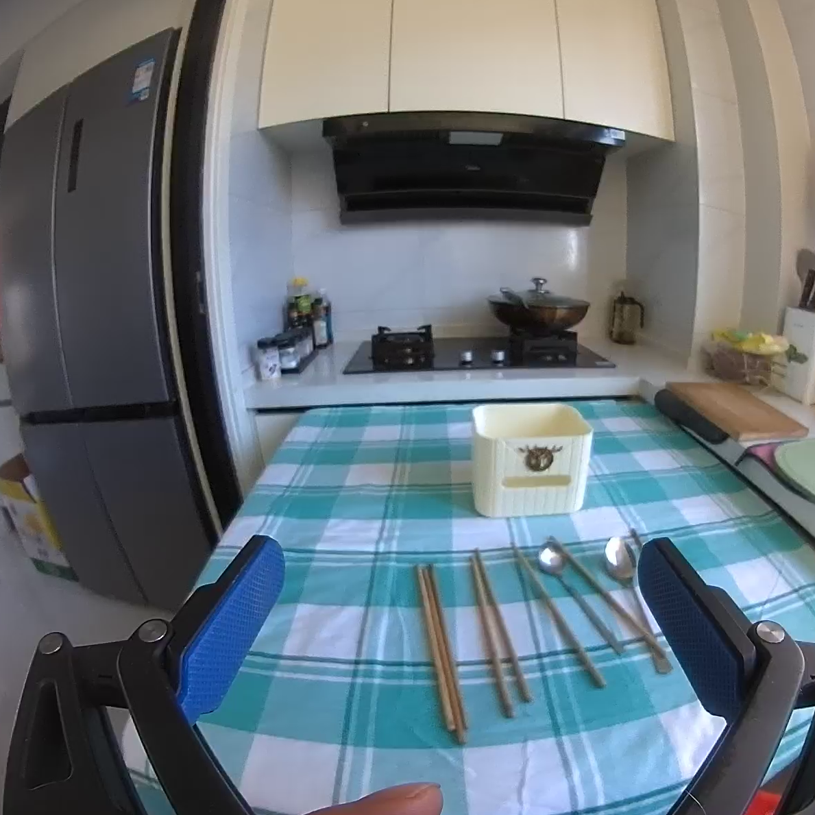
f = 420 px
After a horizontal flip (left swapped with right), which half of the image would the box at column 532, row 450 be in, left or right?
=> Left.
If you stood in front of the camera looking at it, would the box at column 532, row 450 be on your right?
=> No.
